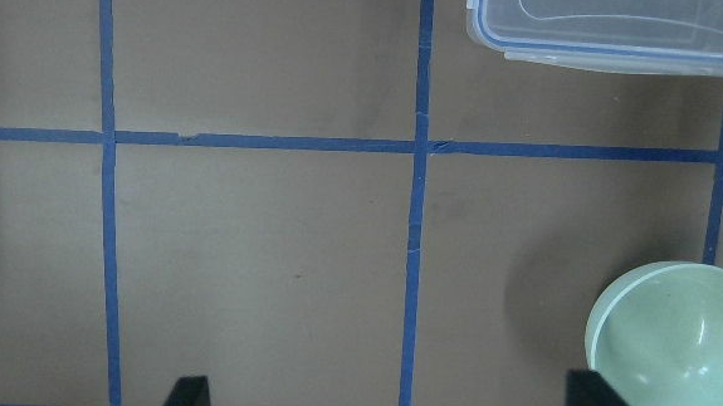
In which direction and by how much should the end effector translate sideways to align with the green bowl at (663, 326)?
25.1 cm to the right
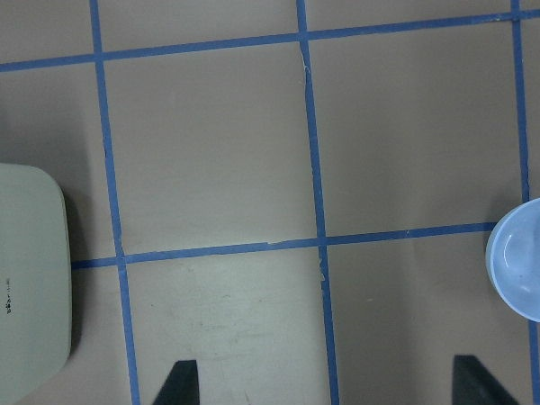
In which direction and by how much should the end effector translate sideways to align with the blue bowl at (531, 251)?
26.3 cm to the right
